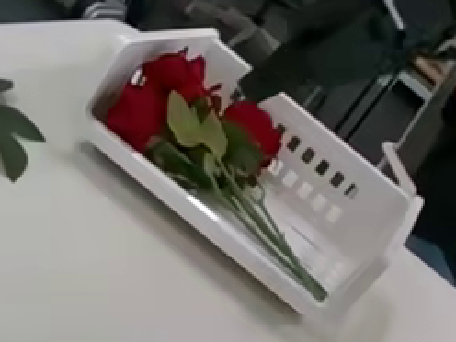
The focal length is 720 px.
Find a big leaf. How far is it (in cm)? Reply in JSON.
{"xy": [184, 122], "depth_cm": 77.5}
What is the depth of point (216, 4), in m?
4.15
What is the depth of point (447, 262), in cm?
157.6
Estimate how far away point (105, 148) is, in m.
0.75
